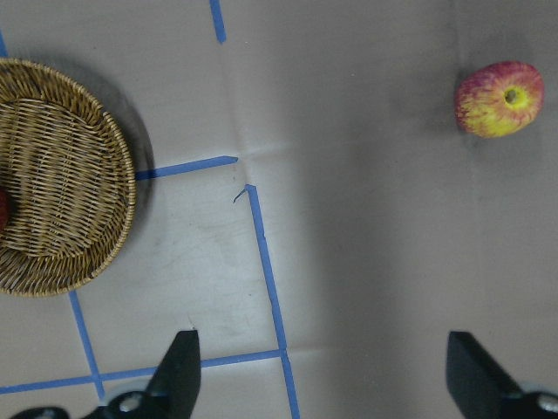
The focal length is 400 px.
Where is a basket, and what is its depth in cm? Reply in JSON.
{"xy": [68, 181], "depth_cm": 45.1}
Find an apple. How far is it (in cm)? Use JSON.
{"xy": [499, 99], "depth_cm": 36.4}
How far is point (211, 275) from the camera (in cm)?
47.1
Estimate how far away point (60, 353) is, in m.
0.498
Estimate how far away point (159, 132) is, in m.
0.442
